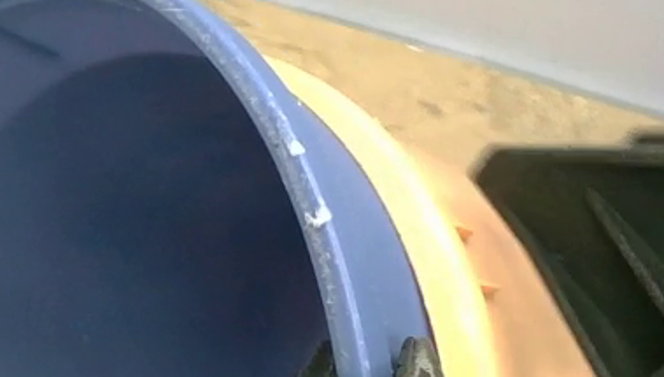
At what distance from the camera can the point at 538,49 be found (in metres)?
0.749

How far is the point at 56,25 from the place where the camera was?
0.192 metres

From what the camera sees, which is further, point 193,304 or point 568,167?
point 193,304

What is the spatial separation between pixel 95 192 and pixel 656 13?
0.658m

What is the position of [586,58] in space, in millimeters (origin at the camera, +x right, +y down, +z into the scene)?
(265, -135, 768)

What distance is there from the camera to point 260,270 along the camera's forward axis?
0.761 feet

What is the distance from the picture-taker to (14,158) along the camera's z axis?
218 millimetres

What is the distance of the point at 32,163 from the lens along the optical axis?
0.721ft

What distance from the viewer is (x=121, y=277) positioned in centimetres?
23.2

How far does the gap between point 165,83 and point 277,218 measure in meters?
0.050

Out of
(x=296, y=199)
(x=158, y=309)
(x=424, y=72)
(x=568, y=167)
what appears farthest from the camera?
(x=424, y=72)

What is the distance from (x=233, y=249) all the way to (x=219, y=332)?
0.026 meters

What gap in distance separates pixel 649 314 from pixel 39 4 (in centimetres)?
16.1

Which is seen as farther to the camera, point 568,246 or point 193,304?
point 193,304

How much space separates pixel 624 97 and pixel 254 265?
69.5 cm

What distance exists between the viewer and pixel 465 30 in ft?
2.347

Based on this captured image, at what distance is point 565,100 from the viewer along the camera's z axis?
2.488ft

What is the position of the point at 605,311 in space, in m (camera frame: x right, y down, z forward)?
(0.069, 0.031, 0.182)

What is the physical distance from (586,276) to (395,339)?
0.079 metres

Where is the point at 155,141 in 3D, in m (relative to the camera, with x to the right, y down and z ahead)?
(-0.049, -0.013, 0.219)

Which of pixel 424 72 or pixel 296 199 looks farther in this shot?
pixel 424 72

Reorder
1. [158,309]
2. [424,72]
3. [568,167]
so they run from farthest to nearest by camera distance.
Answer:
[424,72] > [158,309] > [568,167]

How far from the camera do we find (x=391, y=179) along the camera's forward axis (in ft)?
0.572
